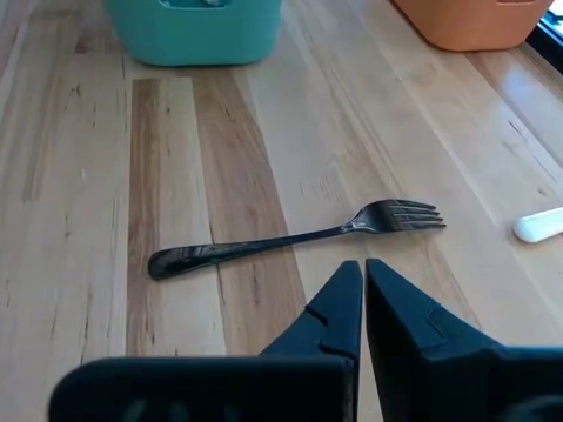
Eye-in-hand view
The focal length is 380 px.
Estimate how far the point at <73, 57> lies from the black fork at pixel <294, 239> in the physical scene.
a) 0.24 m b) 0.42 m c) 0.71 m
a

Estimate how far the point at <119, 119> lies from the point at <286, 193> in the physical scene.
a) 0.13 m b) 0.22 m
a

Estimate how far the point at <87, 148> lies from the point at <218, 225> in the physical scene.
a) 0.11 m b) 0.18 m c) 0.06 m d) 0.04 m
a

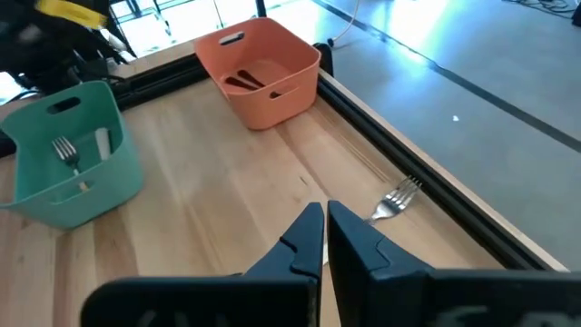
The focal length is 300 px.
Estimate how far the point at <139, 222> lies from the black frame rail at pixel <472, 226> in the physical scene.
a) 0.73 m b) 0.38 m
b

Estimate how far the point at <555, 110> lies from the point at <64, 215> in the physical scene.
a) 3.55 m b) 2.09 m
b

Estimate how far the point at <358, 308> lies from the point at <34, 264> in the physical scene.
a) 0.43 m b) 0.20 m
a

